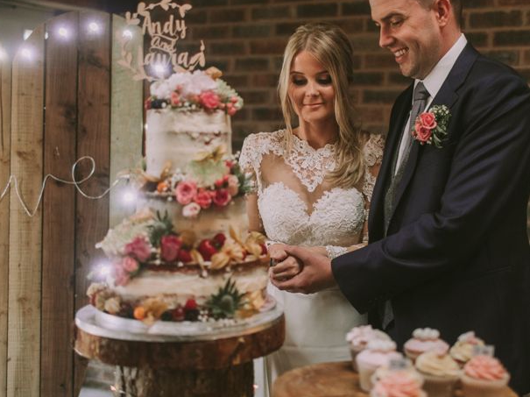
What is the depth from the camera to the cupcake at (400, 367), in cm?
187.9
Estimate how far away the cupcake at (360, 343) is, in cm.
221.5
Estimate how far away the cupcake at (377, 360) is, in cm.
205.7
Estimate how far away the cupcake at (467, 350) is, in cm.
210.0
